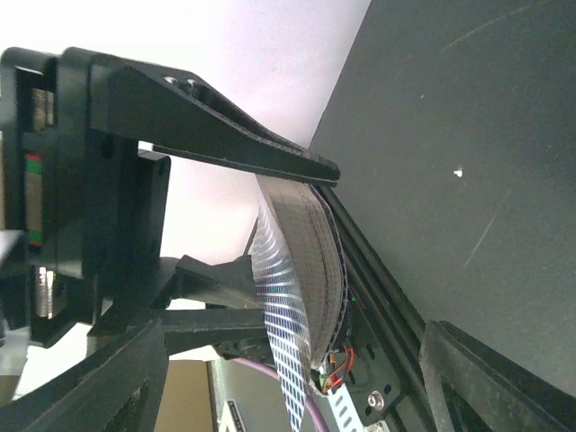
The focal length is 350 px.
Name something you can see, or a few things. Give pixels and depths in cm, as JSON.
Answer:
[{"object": "deck", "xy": [318, 261], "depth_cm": 10.1}]

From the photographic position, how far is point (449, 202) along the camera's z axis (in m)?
0.280

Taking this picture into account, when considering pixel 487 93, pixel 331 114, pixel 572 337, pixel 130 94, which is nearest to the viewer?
pixel 130 94

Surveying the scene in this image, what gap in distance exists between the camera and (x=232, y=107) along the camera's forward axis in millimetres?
140

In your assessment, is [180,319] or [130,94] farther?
[180,319]

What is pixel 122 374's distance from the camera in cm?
7.2

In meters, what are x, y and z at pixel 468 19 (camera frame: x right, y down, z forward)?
(0.151, -0.162, 0.285)

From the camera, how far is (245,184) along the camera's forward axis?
2.022 ft

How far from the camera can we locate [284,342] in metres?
0.106

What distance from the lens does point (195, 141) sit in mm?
104

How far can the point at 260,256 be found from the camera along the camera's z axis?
13.7 cm

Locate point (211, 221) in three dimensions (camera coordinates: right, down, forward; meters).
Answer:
(-0.134, 0.009, 0.644)

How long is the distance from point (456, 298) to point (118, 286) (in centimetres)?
23.3

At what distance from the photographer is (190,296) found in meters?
0.170

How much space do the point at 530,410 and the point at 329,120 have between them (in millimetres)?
452

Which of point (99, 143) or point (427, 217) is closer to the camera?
point (99, 143)

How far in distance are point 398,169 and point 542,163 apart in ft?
0.434

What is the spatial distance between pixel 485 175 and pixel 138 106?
0.243 meters
